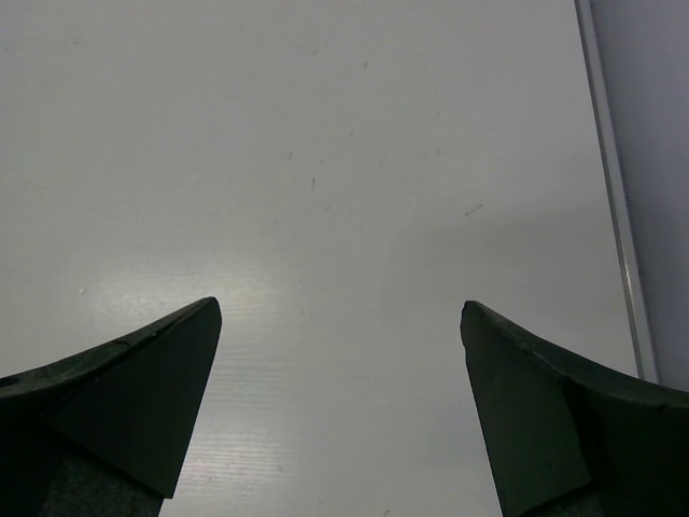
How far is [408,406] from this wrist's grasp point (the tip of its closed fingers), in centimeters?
24.0

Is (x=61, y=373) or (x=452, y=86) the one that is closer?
(x=61, y=373)

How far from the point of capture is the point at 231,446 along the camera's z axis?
36.1 centimetres

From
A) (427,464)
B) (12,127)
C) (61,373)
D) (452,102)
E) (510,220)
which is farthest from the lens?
(12,127)

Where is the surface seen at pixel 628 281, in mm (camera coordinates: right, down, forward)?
(240, 22, 366)

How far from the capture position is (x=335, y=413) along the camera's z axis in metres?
0.360

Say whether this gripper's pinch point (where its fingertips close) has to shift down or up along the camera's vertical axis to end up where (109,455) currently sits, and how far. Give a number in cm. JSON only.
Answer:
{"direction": "down", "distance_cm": 2.2}

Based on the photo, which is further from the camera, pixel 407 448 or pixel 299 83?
pixel 299 83

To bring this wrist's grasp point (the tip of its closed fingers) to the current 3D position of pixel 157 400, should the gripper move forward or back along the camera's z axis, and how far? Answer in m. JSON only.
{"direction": "back", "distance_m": 0.044}

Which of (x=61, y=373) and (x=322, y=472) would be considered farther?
(x=322, y=472)

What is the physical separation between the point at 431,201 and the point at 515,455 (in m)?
0.309

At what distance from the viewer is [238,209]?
0.402 m

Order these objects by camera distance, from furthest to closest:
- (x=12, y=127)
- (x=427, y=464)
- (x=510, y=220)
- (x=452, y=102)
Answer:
(x=12, y=127) > (x=452, y=102) > (x=510, y=220) > (x=427, y=464)

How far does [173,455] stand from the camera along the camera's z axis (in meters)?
0.114

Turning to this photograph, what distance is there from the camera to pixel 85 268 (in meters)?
0.402

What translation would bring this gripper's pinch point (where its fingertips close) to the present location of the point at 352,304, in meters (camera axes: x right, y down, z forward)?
(0.005, 0.024, 0.228)

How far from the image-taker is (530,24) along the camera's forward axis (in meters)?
0.418

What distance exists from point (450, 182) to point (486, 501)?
0.893 feet

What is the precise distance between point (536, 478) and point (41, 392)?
9.5 cm

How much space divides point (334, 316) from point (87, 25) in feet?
1.374

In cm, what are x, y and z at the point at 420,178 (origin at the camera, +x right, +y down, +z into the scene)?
(6.3, -7.3, 39.6)

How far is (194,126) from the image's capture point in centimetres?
42.4

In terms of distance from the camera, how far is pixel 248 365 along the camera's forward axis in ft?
1.225

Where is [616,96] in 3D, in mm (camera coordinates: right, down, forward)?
(253, -154, 402)

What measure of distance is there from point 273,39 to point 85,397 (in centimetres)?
44.1

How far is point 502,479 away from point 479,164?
0.329 m

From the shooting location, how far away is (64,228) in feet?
1.349
